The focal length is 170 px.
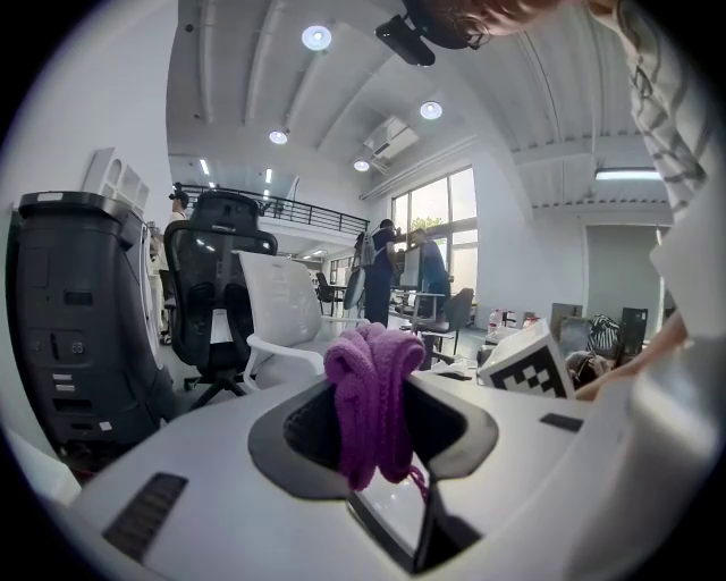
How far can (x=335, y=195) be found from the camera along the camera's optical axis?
19.071ft

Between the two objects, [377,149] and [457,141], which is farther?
[377,149]

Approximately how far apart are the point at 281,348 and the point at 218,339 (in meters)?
0.44

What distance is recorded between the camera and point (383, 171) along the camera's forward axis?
16.843 feet

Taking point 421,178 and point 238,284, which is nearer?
point 238,284

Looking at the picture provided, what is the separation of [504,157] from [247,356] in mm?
2828

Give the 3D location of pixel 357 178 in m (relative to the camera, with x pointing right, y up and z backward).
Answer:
(-0.289, 4.337, -5.936)

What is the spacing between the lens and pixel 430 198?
4793 mm

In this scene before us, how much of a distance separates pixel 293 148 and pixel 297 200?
5.990ft

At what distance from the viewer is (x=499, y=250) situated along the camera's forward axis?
10.391 feet

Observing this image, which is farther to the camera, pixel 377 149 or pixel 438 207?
pixel 438 207

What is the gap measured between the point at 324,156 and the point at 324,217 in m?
2.22

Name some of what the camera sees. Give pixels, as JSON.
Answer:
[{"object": "cloth", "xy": [373, 397]}]

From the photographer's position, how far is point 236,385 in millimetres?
790

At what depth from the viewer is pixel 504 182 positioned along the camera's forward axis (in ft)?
9.33

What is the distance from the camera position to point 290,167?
4771mm

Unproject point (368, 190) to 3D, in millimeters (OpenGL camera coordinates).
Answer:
(106, 3935, -6126)

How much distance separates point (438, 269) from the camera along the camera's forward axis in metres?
2.14
